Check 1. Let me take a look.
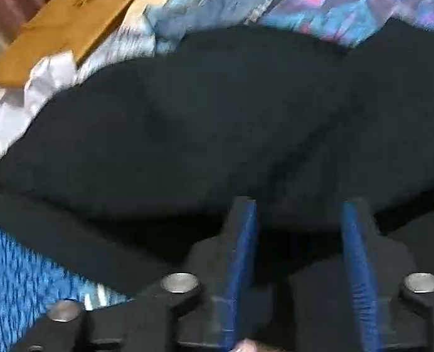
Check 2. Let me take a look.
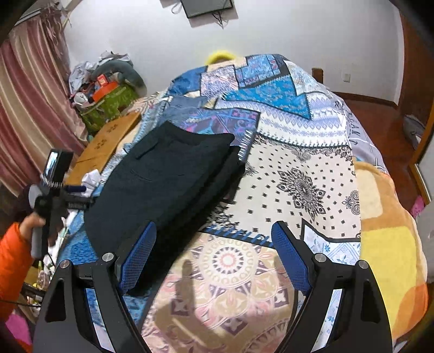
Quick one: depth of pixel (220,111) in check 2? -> I'd say 396 mm.
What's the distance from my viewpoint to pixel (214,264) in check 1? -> Depth: 92 mm.
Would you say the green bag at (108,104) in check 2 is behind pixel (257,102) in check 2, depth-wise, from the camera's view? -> yes
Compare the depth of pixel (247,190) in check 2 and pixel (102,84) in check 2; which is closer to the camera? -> Pretty sure it's pixel (247,190) in check 2.
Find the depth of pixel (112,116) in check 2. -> The camera is 1357 mm from pixel (112,116) in check 2.
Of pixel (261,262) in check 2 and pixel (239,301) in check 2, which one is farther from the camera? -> It would be pixel (261,262) in check 2.
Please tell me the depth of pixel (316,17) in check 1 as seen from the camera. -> Depth: 333 mm.
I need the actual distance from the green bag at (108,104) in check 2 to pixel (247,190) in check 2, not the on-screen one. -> Estimated: 1631 mm.
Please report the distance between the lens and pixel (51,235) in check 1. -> It's roughly 219 mm from the lens.
